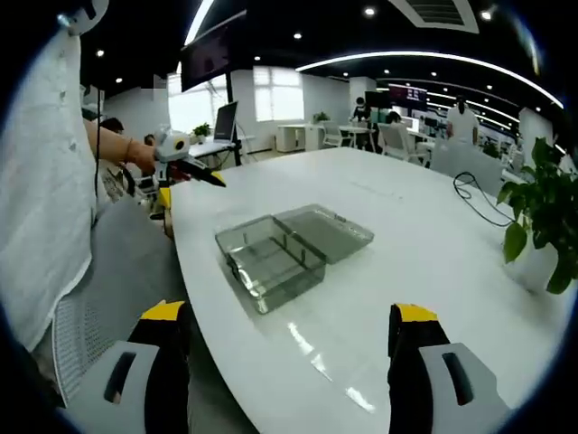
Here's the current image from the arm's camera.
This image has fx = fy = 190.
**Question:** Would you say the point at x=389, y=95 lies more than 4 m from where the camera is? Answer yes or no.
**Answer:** no

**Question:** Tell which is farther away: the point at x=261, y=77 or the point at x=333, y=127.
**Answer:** the point at x=261, y=77

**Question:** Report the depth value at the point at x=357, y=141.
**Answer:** 3.69 m

